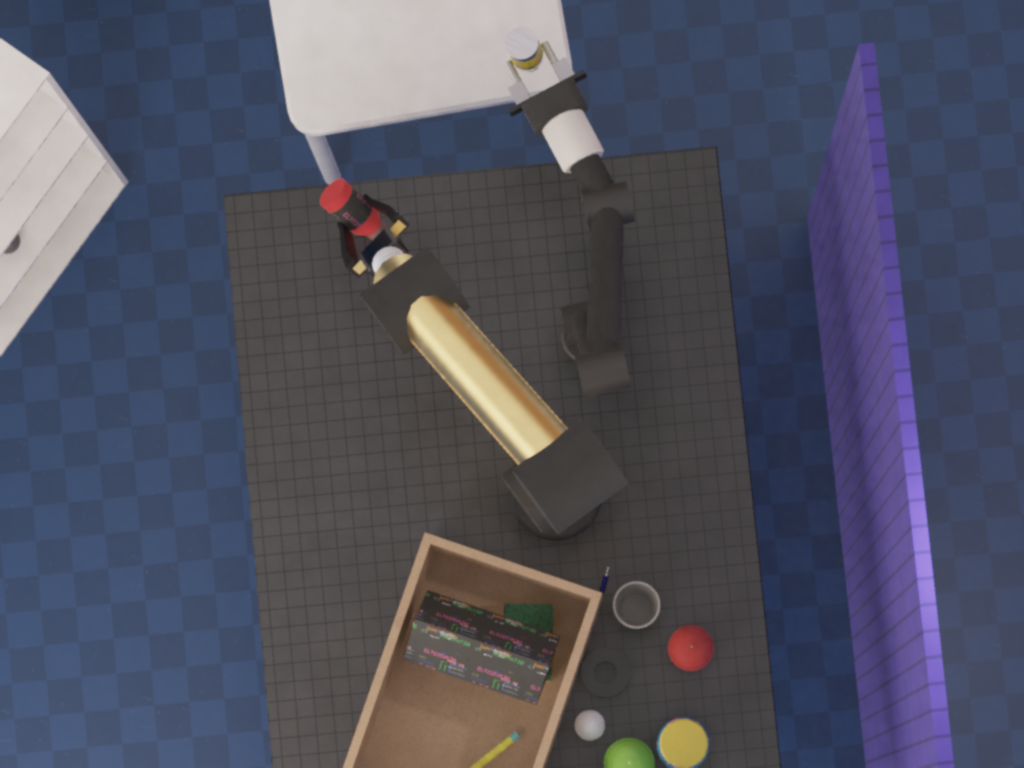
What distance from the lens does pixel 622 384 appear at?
4.786 metres

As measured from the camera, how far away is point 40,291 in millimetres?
6004

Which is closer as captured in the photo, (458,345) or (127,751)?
(458,345)

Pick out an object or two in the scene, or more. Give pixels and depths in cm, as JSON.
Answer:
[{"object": "cup", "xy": [636, 604], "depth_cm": 516.0}, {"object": "bottle", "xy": [351, 209], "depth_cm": 504.9}]

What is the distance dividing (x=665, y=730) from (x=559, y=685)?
20.4 cm

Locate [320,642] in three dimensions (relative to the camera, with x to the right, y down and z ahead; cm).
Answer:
(-27.1, 36.6, 517.0)

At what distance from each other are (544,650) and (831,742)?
98.9 centimetres

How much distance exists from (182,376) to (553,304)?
0.979 metres

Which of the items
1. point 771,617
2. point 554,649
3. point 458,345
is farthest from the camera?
point 771,617

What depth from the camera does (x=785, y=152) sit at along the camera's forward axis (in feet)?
19.712

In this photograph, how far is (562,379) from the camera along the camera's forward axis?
5208 mm

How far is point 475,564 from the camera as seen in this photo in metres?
5.168

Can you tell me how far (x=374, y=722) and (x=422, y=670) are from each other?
10.0cm

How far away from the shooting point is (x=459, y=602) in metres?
5.080

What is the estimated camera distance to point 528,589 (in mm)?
5168

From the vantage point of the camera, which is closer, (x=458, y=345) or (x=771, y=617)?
(x=458, y=345)

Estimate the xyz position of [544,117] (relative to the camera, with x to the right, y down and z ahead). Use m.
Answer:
(0.044, -0.363, 4.973)

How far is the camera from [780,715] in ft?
19.325
